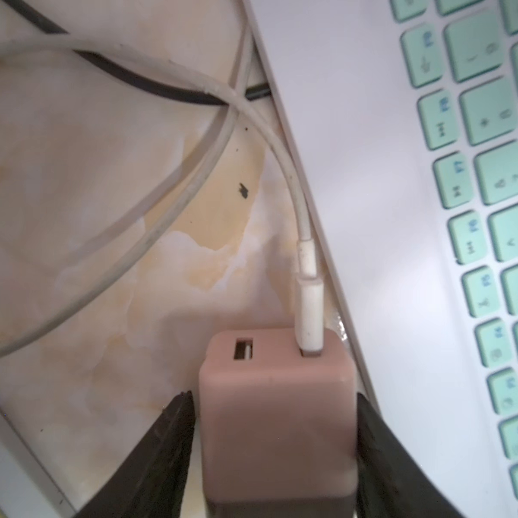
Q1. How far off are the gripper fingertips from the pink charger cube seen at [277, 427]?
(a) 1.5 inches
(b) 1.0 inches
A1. (b) 1.0 inches

